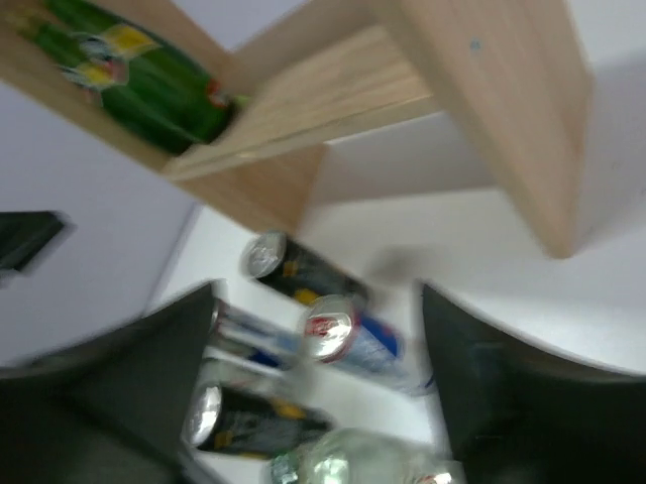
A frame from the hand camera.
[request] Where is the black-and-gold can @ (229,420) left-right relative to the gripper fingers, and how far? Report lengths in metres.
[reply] Left 0.079 metres
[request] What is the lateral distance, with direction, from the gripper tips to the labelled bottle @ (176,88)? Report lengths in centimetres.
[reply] Left 13.8 centimetres
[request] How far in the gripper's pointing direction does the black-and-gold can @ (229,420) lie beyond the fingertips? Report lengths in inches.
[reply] Approx. 0.5 inches
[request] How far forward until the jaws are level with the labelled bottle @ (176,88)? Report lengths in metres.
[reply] Approx. 0.254 metres
